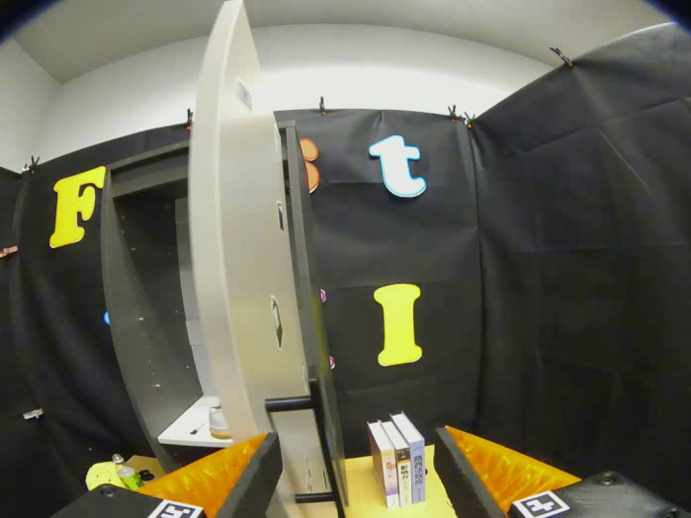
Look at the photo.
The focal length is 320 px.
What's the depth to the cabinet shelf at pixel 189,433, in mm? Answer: 488 millimeters
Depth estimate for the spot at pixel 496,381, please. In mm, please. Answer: 939 millimeters
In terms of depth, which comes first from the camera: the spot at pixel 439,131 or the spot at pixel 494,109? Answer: The spot at pixel 494,109
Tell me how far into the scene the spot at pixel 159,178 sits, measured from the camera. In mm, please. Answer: 501 millimeters
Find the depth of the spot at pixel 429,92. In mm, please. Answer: 1143 millimeters
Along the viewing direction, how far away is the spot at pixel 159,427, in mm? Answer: 486 millimeters
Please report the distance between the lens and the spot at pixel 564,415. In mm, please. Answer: 653 millimeters
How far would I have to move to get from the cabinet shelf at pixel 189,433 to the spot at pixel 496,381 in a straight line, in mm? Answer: 946 millimeters
